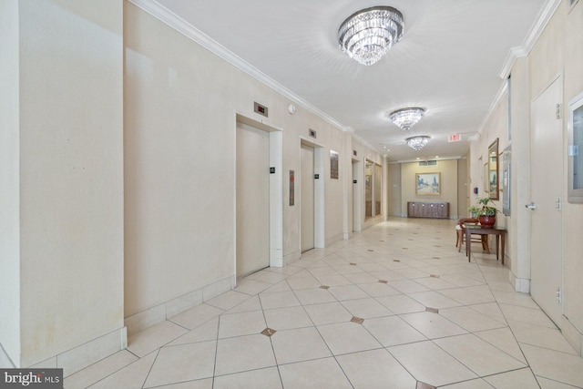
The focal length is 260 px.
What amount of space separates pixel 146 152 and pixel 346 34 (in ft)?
7.84

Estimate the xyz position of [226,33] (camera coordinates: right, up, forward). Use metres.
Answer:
(-0.74, 1.83, 2.92)

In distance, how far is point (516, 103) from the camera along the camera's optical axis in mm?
3350

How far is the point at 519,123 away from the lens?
10.7 feet

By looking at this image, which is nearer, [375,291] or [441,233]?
[375,291]

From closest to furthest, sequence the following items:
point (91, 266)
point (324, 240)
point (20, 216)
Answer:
point (20, 216) → point (91, 266) → point (324, 240)

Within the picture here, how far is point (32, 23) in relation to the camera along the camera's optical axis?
1648 millimetres

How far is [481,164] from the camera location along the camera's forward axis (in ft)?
25.1

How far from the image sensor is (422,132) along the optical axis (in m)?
7.81

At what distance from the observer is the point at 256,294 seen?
10.6 feet

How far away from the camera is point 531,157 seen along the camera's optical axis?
3117 millimetres

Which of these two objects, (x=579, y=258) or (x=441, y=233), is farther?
(x=441, y=233)

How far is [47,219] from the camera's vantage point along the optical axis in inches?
67.2

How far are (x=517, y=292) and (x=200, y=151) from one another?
432 cm

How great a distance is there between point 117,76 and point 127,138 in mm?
511

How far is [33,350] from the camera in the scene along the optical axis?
164 centimetres

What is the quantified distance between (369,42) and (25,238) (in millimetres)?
3267

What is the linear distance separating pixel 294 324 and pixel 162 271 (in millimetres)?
1409

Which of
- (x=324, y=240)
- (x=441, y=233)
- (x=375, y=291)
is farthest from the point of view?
(x=441, y=233)

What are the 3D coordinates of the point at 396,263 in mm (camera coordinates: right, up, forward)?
(1918, -1262, 4688)

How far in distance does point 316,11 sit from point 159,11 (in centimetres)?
153

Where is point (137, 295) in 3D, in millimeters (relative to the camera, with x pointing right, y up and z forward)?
(-1417, -928, 2359)

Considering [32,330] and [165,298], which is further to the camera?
[165,298]
